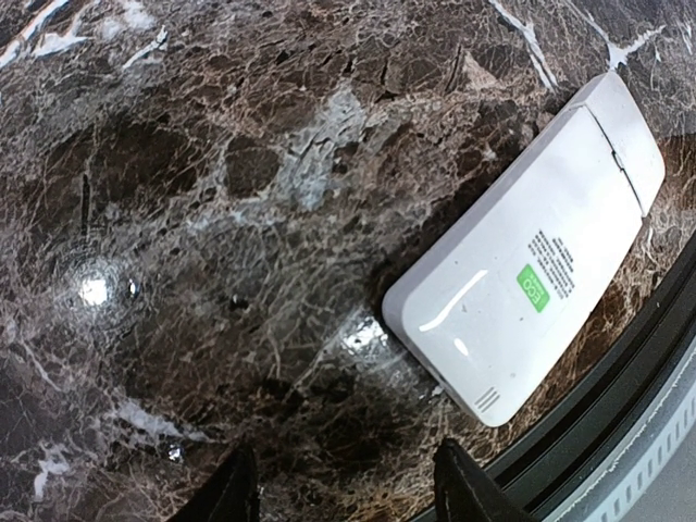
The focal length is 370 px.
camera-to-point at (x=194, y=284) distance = 9.5 cm
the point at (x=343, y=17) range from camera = 10.3 cm
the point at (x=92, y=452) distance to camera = 8.8 cm
